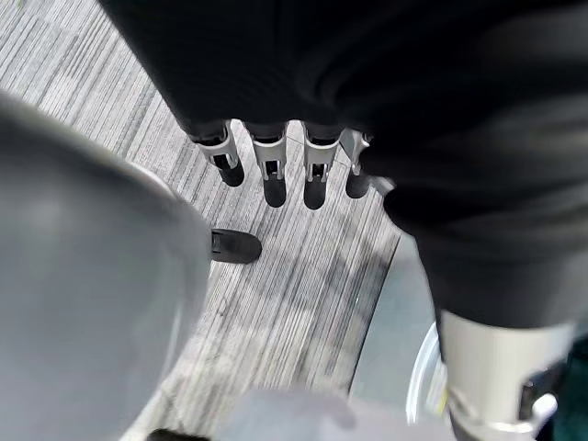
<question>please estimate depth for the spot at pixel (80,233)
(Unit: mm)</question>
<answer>138</answer>
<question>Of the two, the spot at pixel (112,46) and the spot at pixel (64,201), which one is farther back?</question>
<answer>spot at pixel (112,46)</answer>
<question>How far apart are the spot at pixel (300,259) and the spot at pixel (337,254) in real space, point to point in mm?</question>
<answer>84</answer>
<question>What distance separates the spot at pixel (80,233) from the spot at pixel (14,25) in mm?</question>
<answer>649</answer>
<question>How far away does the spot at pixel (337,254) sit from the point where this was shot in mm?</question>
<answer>620</answer>
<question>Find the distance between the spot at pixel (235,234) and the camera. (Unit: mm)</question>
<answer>548</answer>
